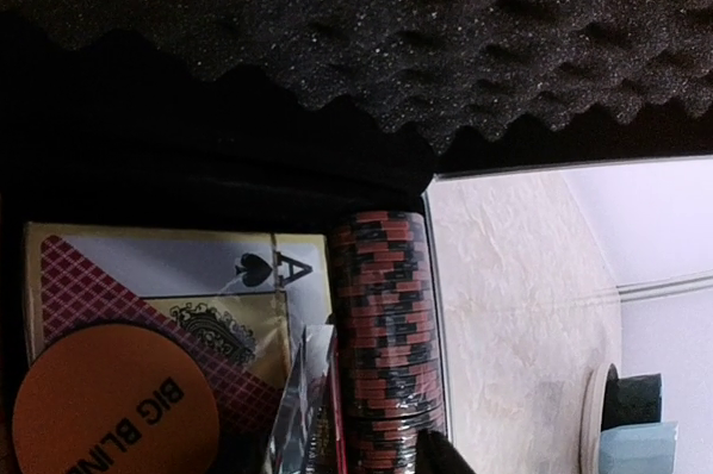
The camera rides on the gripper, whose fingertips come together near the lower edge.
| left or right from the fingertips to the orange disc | left |
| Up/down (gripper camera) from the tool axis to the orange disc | up |
